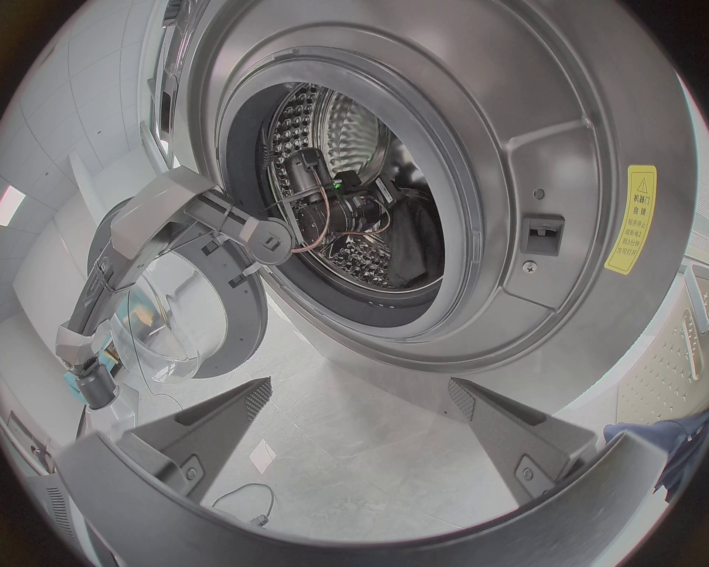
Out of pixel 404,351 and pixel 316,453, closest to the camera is pixel 404,351.
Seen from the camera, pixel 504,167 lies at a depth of 0.066 metres.
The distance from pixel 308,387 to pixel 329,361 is 0.113 metres.
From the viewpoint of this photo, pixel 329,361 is 0.628 metres away.
